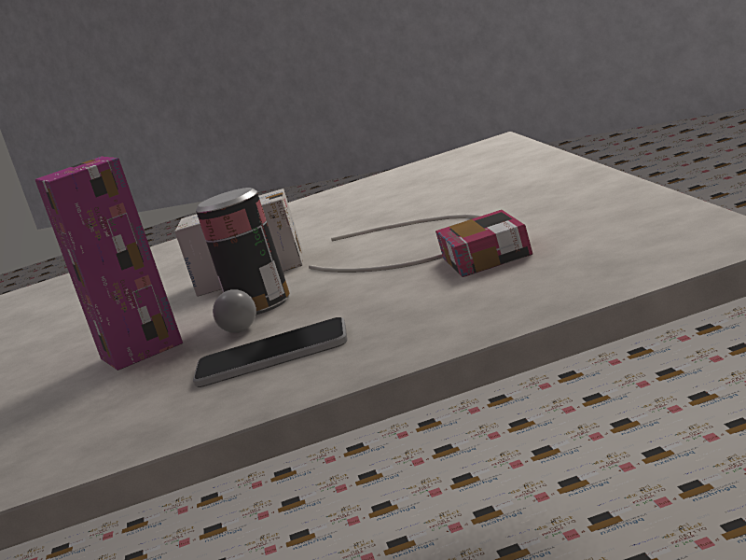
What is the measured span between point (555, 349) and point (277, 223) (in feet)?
1.664

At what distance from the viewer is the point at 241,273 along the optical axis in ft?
4.159

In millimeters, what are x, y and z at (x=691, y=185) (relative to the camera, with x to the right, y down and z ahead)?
(951, -283, 3714)

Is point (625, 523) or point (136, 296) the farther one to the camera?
point (625, 523)

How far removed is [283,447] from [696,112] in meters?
3.920

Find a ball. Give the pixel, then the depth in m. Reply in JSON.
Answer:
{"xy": [234, 311], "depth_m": 1.215}

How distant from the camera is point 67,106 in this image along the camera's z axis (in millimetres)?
6275

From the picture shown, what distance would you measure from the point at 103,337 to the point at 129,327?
0.028 m

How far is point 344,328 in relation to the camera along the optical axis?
1125 mm

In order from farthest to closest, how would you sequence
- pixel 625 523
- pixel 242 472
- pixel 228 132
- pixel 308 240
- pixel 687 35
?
pixel 228 132, pixel 687 35, pixel 242 472, pixel 625 523, pixel 308 240

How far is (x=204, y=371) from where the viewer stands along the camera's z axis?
1.115 meters

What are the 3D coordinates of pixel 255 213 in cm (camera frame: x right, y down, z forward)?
(-12.0, -6.8, 126.5)

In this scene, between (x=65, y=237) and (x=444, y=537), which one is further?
(x=444, y=537)

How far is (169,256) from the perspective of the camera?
1712mm

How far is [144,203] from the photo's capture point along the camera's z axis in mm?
6248

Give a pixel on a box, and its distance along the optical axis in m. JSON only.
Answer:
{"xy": [109, 261], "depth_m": 1.216}

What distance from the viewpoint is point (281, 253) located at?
142.6 centimetres

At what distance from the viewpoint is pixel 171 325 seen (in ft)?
4.105

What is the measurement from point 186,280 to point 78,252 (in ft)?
1.110
